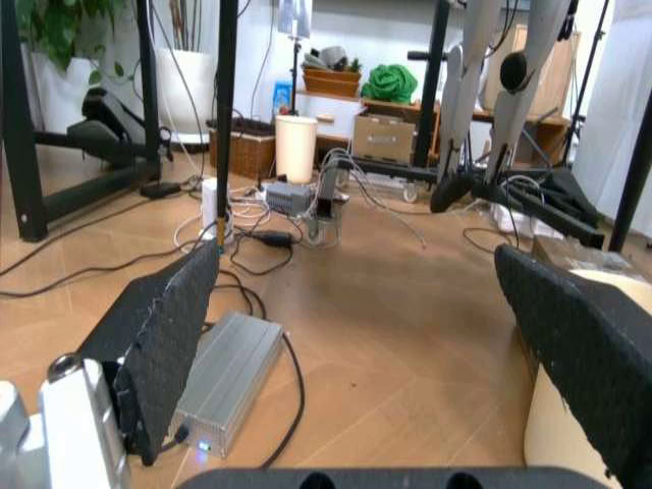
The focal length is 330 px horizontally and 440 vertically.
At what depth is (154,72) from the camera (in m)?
1.566

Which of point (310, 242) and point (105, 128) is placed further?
point (105, 128)

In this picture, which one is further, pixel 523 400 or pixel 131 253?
pixel 131 253

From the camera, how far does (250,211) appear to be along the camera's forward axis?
1440mm

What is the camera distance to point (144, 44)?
148.3 centimetres

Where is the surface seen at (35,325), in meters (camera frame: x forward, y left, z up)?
(0.713, 0.636, -0.127)

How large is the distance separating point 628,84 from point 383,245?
5.060ft

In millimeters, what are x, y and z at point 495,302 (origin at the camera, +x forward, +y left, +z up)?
(1020, -528, -126)

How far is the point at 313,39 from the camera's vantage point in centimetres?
239.4

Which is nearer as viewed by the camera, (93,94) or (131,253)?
(131,253)

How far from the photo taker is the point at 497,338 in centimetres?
86.3

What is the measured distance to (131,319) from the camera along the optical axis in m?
0.077

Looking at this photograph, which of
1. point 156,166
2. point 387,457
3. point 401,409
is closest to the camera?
point 387,457

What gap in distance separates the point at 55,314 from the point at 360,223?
107.7 cm

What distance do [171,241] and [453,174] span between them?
95.9 centimetres

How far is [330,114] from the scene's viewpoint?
2.197m

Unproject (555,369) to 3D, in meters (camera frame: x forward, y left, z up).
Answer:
(0.097, -0.068, -0.027)

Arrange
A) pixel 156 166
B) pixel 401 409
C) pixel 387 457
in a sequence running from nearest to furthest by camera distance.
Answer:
pixel 387 457, pixel 401 409, pixel 156 166

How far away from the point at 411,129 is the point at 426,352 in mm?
1401

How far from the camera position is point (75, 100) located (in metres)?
2.112

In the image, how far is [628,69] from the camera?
1715mm

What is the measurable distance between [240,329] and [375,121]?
5.044 ft

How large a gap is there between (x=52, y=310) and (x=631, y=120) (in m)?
2.442
